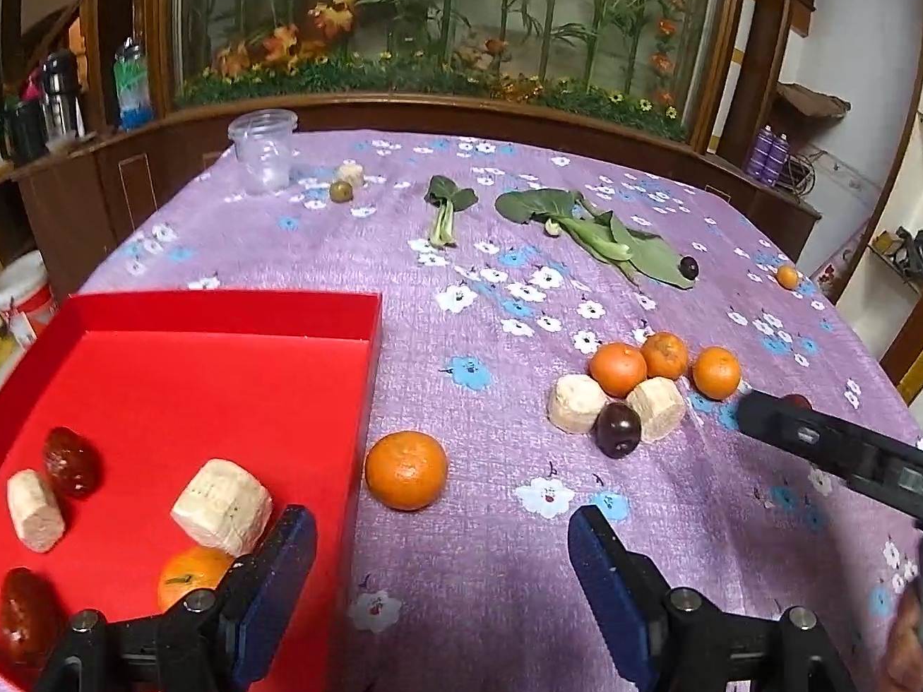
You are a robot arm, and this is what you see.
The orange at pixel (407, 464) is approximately 34 mm in width.
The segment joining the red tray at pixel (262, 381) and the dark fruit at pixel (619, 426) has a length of 190 mm.
